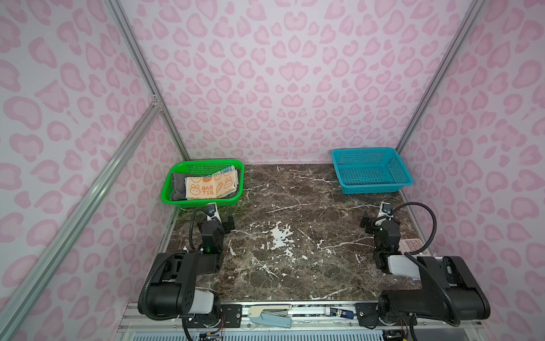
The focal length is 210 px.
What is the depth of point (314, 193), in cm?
109.6
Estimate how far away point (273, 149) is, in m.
1.20
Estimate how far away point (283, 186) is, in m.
1.13
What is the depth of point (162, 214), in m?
1.02
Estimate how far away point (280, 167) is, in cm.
121.5
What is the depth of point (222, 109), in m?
1.01
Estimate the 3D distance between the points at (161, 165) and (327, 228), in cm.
83.1
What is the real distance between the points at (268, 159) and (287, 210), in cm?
36.2
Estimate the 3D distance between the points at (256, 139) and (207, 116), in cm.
26.8
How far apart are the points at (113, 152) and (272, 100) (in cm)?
65.4
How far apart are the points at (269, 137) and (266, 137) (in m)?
0.01
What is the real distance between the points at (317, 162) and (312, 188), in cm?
21.5
